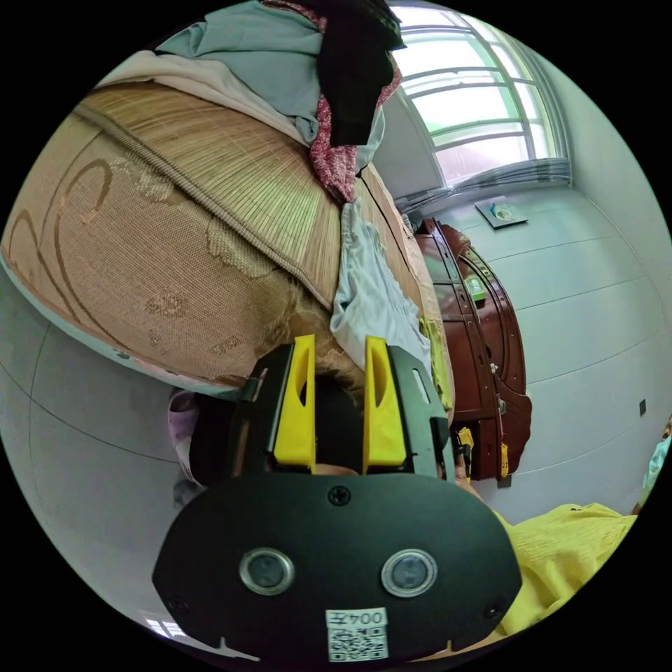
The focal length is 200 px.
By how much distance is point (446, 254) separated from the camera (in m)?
1.722

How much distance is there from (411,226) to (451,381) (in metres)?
2.046

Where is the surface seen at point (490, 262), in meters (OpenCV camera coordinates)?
(1.602, -0.837, 1.610)

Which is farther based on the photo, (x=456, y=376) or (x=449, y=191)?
(x=449, y=191)

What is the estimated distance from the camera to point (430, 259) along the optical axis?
5.739ft

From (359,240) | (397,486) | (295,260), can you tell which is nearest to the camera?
(397,486)

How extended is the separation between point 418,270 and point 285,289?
5.173 ft

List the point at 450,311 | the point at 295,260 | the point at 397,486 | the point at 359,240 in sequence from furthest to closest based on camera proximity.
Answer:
the point at 450,311 → the point at 359,240 → the point at 295,260 → the point at 397,486

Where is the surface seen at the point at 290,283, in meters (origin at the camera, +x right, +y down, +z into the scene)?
(-0.048, -0.059, 0.191)

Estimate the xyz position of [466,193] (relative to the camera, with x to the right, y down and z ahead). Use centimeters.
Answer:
(179.7, -207.8, 192.9)

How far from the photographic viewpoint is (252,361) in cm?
20.5

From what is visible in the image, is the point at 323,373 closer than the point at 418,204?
Yes

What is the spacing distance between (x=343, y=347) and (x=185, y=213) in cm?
21.4

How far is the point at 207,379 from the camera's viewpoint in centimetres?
19.8

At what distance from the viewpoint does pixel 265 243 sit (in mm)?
166

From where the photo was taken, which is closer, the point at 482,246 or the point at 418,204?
the point at 482,246

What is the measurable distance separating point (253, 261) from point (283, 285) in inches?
1.51

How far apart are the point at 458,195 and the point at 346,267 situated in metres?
3.095

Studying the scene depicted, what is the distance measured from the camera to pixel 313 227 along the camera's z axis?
9.89 inches

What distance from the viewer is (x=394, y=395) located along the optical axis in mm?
82

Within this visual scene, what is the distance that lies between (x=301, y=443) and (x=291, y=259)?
0.584 feet

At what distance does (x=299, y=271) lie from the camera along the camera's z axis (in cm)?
19.3

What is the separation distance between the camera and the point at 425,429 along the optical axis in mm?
69
